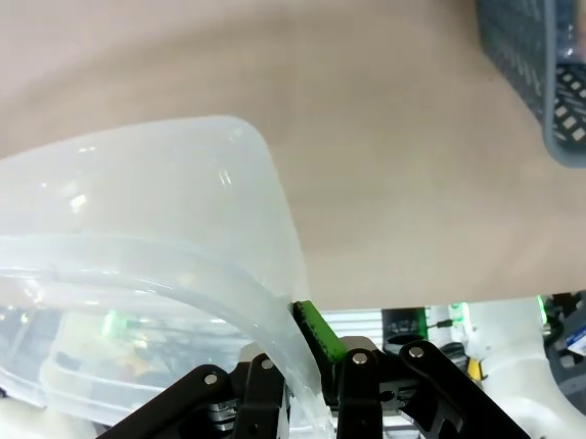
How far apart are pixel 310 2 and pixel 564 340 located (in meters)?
1.638

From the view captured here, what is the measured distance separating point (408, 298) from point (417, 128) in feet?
0.701

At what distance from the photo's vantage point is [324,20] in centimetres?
22.8

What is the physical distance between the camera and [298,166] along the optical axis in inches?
12.14

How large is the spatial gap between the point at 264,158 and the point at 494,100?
0.191 m

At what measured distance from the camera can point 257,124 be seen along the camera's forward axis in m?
0.287

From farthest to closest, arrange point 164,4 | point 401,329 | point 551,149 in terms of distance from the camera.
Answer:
1. point 401,329
2. point 164,4
3. point 551,149

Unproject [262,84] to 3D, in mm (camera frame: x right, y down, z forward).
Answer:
(-23, -101, 264)

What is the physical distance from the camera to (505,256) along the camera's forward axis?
13.78 inches

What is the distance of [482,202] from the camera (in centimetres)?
31.0

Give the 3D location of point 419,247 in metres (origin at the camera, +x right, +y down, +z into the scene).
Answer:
(0.126, 0.027, 0.353)

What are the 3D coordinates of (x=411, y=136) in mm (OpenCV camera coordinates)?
(93, -66, 279)

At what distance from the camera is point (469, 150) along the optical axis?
27.9 centimetres

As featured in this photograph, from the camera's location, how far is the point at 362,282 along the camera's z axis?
395mm

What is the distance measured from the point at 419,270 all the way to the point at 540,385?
0.262 meters

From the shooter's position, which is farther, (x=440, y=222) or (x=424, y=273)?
(x=424, y=273)

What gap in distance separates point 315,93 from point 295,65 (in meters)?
0.026

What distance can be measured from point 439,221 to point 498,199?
0.061 metres

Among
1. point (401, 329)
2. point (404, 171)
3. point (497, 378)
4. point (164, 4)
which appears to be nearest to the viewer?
point (164, 4)

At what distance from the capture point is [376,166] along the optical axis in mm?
301

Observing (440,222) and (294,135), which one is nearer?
(294,135)

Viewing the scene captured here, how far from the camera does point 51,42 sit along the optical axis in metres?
0.243

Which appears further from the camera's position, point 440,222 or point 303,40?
point 440,222
